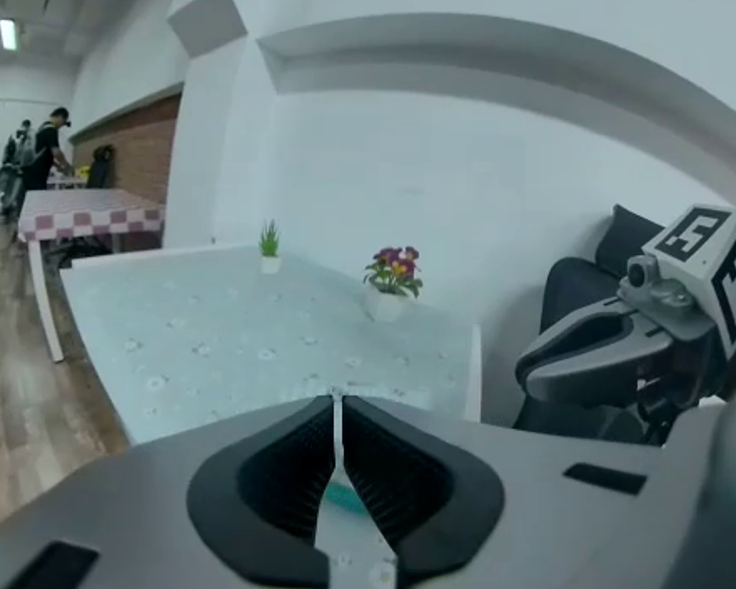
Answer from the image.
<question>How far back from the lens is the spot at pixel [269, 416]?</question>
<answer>9.0 cm.</answer>
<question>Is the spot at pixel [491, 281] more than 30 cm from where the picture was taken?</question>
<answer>yes</answer>
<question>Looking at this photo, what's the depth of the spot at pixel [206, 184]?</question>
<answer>Roughly 75.0 cm from the viewpoint.</answer>
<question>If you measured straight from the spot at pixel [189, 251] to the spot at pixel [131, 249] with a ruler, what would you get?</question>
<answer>I'd say 183.7 cm.</answer>
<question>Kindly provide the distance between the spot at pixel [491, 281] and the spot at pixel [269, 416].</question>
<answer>The distance is about 68.3 cm.</answer>
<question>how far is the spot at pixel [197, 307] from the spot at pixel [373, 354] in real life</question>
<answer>Roughly 31.2 cm.</answer>
